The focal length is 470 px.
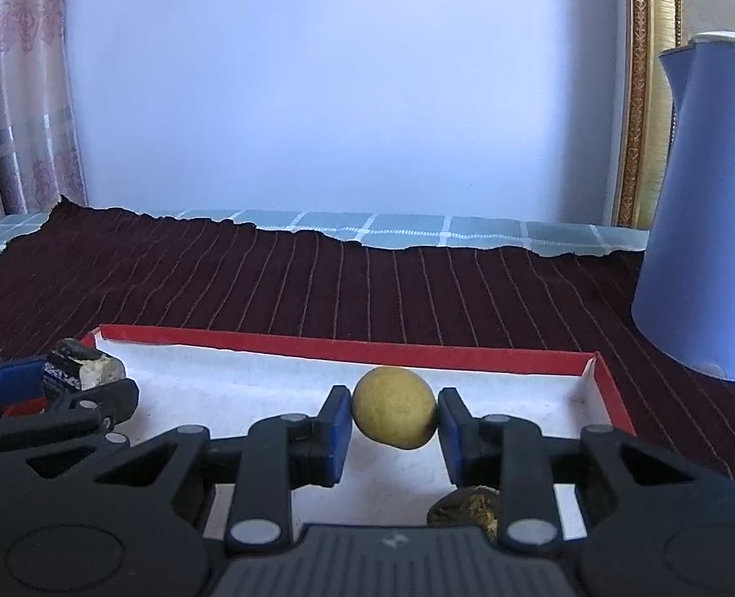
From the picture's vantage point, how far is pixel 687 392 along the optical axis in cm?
25.4

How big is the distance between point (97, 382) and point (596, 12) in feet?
2.51

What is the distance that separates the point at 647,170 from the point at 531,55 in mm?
257

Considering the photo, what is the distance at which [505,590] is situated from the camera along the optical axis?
0.05m

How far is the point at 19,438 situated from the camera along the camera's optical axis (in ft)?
0.35

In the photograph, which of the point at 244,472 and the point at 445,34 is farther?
the point at 445,34

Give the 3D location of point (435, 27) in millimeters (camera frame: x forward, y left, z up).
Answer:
(659, -105, 433)

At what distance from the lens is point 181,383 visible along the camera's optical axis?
28.4cm

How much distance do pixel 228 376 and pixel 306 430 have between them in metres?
0.20

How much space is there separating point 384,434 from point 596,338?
249 mm

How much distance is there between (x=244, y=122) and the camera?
33.36 inches

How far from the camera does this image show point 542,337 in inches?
12.77

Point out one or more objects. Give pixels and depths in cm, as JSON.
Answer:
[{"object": "brown shrivelled fruit", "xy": [467, 507], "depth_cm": 16.5}, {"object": "dark red striped cloth", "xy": [347, 286], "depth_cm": 40.1}, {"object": "round yellow fruit", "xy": [395, 407], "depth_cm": 13.0}]

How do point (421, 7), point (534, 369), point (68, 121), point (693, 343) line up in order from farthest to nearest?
point (68, 121) → point (421, 7) → point (693, 343) → point (534, 369)

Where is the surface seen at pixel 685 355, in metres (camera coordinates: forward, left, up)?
(0.278, -0.225, -0.043)

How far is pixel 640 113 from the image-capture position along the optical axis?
1.693 ft

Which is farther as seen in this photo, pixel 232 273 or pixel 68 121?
pixel 68 121

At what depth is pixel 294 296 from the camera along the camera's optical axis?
0.39m
